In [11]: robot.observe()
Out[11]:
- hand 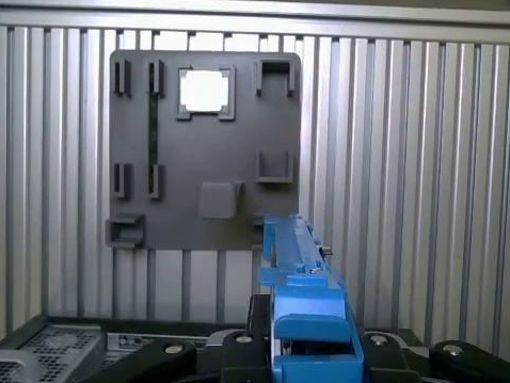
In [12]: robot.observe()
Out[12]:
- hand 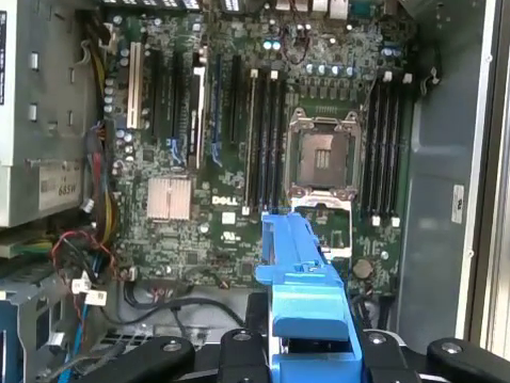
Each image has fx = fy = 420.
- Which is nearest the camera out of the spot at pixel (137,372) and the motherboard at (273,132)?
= spot at pixel (137,372)
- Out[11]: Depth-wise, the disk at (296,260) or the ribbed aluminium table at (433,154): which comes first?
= disk
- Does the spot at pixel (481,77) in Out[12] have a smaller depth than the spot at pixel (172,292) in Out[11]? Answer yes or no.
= yes
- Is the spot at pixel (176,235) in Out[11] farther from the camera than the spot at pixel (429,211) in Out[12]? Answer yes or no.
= yes
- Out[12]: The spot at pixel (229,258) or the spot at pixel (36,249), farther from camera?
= spot at pixel (229,258)
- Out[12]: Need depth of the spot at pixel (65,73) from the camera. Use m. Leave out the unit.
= 0.367
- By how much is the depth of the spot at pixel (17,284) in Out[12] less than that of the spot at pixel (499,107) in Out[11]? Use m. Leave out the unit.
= 0.120
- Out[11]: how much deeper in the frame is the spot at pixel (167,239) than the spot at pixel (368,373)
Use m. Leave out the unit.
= 0.364
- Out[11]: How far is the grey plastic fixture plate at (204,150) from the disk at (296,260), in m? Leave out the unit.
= 0.322
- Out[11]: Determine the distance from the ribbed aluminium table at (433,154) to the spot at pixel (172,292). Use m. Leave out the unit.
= 0.328
